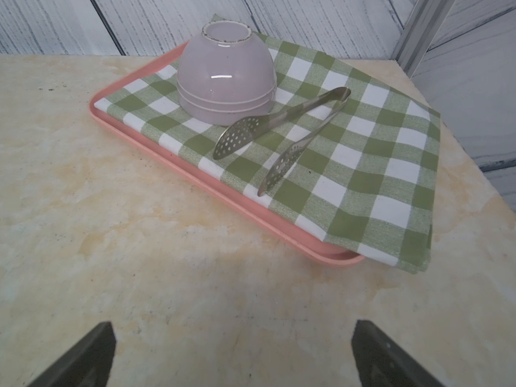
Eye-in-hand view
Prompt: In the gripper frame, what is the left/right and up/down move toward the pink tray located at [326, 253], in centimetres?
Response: You'd move 6.2 centimetres right and 3.0 centimetres down.

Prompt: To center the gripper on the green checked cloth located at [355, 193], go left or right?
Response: right

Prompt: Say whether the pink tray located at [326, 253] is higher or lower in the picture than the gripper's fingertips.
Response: The pink tray located at [326, 253] is higher in the picture.

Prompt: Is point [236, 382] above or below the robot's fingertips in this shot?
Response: Point [236, 382] appears below the robot's fingertips in the shot.

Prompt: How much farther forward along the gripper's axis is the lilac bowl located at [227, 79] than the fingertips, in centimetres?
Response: Something like 16.0 centimetres.

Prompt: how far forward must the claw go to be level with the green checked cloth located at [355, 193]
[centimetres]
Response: It's 10.9 centimetres.

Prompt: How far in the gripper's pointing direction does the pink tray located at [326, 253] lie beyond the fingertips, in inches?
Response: Looks like 2.8 inches.

